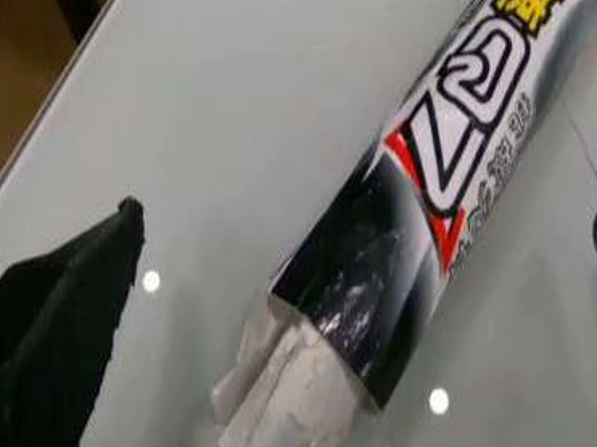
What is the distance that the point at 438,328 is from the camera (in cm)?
12.4

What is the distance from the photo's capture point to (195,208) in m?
0.146

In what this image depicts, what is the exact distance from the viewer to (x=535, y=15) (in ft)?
0.409

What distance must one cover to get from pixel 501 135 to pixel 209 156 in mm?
80

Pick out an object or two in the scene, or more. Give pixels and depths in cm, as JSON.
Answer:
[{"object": "black stick wrapper", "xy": [478, 129], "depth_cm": 11.5}]

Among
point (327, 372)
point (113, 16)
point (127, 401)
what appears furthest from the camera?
point (113, 16)

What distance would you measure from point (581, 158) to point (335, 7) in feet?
0.272

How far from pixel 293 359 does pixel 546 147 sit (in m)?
0.088

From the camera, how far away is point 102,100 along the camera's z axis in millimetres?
167

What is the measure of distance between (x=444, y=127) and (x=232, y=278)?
0.060 m

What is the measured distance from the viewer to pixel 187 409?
124 millimetres

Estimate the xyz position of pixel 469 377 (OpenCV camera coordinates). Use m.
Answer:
(0.039, 0.026, 0.119)

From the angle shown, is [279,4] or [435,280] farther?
[279,4]

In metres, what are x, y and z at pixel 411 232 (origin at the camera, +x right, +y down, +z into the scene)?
(0.023, 0.001, 0.105)

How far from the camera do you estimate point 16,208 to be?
154 mm

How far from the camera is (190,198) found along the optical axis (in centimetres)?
14.8

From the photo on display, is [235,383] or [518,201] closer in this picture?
[235,383]

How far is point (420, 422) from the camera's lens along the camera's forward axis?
0.116 meters
